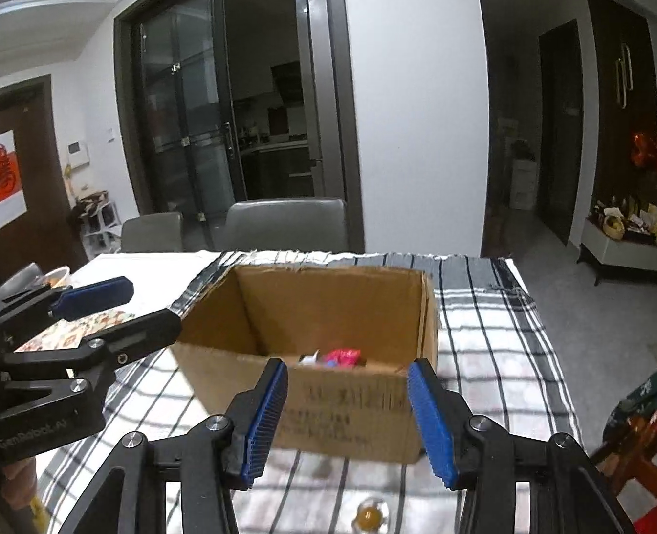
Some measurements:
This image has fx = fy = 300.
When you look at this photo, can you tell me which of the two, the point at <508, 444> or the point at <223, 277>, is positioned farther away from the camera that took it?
point at <223, 277>
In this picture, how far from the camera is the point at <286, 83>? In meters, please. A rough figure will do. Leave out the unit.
3.16
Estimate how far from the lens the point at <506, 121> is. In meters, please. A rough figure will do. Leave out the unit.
2.73
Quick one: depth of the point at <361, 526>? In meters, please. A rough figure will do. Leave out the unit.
0.20
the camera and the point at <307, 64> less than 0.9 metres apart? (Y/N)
N
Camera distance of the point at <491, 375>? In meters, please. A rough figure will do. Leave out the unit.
0.34
